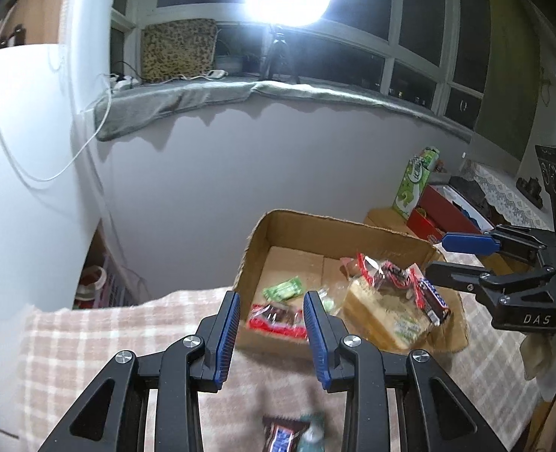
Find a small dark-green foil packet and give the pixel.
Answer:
(312, 436)

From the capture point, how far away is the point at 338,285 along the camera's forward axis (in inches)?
11.46

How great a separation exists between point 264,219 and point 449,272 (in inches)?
8.52

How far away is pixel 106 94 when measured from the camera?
411 mm

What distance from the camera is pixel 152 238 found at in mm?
658

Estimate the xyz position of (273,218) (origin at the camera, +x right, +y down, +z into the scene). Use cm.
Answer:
(-0.6, -1.0, 30.6)

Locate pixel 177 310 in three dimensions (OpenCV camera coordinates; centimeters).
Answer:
(-11.6, 9.6, 23.8)

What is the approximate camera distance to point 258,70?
984 mm

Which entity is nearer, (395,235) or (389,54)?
(395,235)

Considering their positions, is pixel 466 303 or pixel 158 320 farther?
pixel 466 303

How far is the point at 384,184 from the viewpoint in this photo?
844 millimetres

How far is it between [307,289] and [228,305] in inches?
7.56

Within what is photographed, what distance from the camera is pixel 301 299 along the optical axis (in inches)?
10.48

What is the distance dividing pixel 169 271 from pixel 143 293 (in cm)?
17.7

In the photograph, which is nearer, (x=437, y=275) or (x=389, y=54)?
(x=437, y=275)

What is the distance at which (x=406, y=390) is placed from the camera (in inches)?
2.18

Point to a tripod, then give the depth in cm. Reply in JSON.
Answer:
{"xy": [281, 51], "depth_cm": 54.9}

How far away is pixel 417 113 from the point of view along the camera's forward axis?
0.686 meters

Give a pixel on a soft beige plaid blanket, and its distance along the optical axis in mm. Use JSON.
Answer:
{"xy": [99, 330], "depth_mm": 193}

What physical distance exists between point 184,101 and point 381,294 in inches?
21.56
